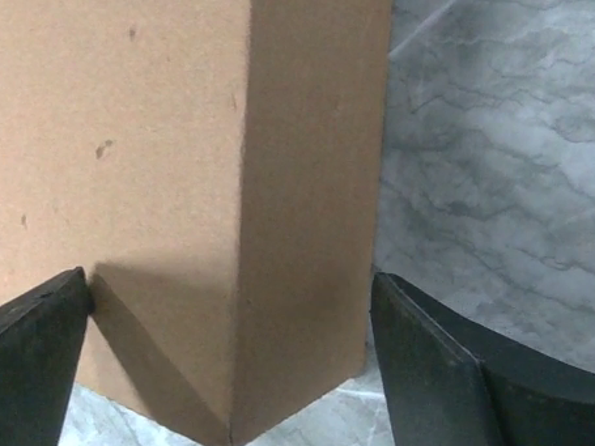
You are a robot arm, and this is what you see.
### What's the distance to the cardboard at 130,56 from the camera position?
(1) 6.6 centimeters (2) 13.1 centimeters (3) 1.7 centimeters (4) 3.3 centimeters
2

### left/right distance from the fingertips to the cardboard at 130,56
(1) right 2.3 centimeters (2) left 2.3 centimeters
2

